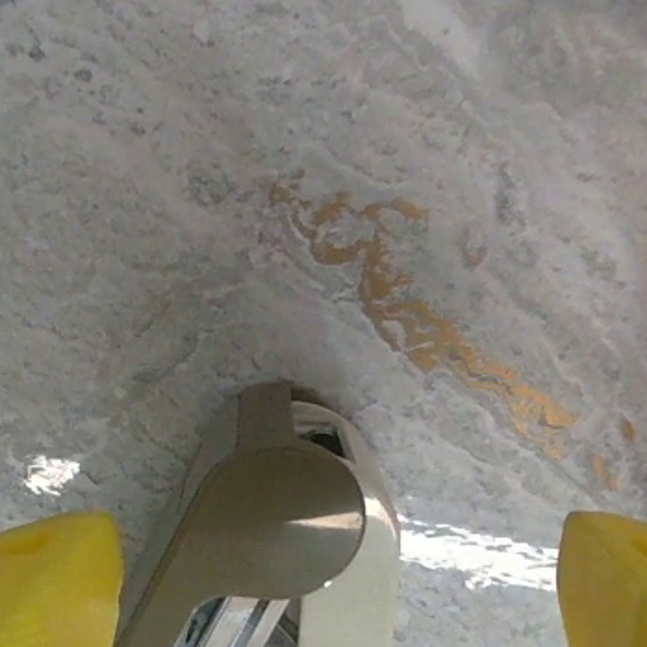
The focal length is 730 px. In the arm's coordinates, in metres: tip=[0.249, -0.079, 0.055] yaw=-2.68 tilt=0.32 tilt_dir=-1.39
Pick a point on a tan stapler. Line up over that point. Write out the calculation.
Tan stapler: at (266, 529)
Where the gripper would land: (330, 501)
Offset right in the picture ≈ -0.010 m
Offset up in the picture ≈ -0.004 m
Picture right, in the arm's axes = (cos(yaw), sin(yaw)) = (cos(-2.68), sin(-2.68)) = (-0.895, -0.445)
Picture up, in the arm's axes = (-sin(yaw), cos(yaw)) = (0.445, -0.895)
Move = offset right * picture right + offset up * picture up = -0.010 * (-0.895, -0.445) + (-0.004) * (0.445, -0.895) = (0.007, 0.008) m
Target = tip + move = (0.249, -0.079) + (0.007, 0.008) = (0.256, -0.071) m
Length of the move = sqrt(0.007^2 + 0.008^2) = 0.011 m
Lined up to begin with (within 0.02 m)? 0.011 < 0.02, so yes
